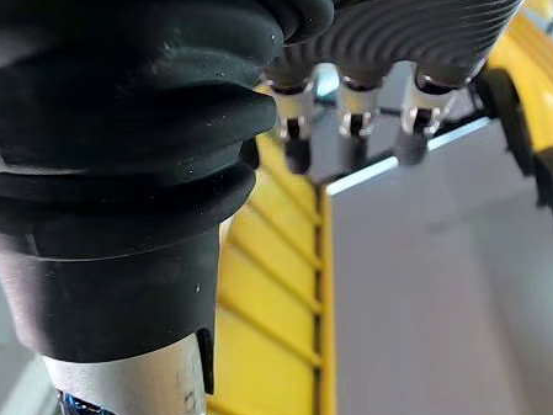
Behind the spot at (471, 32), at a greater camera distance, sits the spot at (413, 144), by 8 cm.
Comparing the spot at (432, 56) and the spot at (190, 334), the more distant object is the spot at (432, 56).
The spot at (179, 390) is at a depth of 9 cm.
